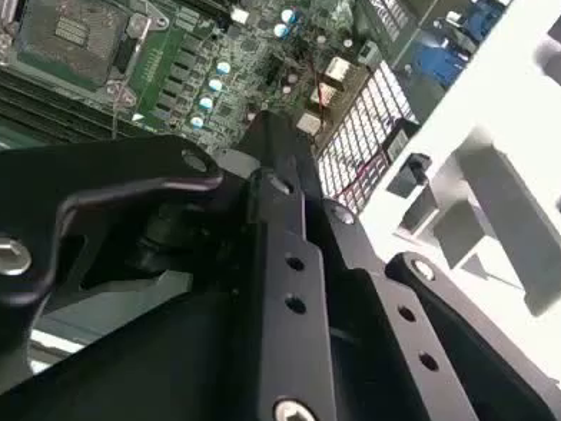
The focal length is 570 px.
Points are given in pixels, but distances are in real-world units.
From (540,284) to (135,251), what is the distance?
0.842 feet

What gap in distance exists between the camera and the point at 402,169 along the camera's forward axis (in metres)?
0.214

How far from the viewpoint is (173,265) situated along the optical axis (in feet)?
0.366

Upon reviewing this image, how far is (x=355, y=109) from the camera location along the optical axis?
0.316 m

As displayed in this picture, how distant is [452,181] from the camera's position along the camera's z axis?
1.359 ft

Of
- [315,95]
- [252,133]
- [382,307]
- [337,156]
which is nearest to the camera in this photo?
[382,307]

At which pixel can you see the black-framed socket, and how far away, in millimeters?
(75, 19), 320 millimeters

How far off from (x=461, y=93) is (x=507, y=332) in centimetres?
37.6

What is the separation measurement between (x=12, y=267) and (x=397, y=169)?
0.545 ft

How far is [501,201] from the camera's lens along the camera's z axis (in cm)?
36.8

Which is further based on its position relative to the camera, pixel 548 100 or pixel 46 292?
pixel 548 100

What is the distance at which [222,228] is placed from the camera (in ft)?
0.376

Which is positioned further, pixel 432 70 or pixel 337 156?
pixel 337 156

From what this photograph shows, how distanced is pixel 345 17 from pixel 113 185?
0.268m

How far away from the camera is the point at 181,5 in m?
0.320

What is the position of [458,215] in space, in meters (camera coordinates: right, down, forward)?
(0.128, 0.003, 0.422)

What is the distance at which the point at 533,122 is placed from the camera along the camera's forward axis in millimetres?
388

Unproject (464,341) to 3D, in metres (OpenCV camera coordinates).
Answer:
(0.034, 0.024, 0.110)
